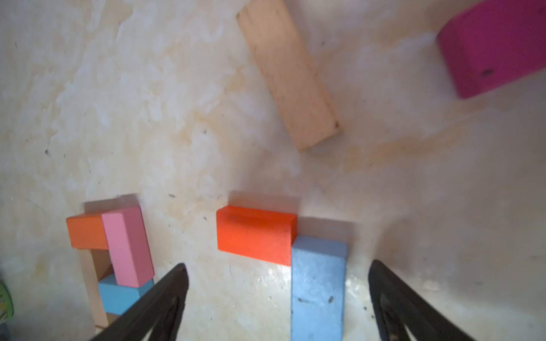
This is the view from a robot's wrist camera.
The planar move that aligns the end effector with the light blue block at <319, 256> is 23 millimeters to the right and 6 millimeters up.
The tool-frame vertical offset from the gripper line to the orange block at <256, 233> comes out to 5 millimeters up.
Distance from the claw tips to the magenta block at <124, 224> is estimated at 135 millimeters.
